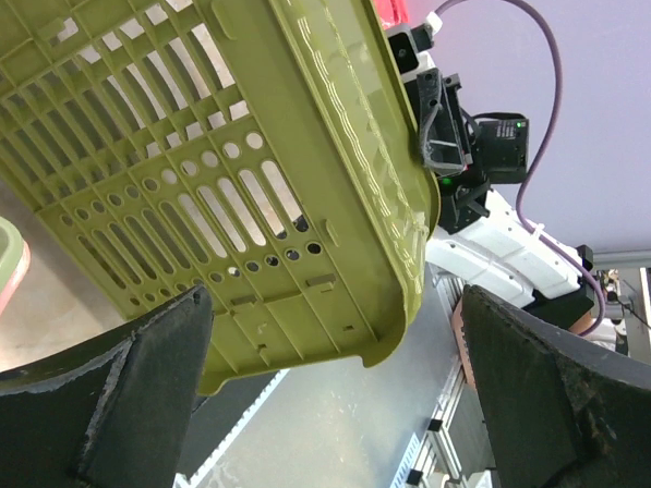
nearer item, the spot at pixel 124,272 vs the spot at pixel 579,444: The spot at pixel 579,444.
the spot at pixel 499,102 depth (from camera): 78.0 centimeters.
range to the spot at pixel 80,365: 8.1 centimeters.
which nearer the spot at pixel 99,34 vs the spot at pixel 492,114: The spot at pixel 99,34.
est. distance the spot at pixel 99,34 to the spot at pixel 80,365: 20.4 centimeters.
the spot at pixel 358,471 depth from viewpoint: 67.4 centimeters.
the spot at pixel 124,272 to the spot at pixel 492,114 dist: 40.3 centimeters.
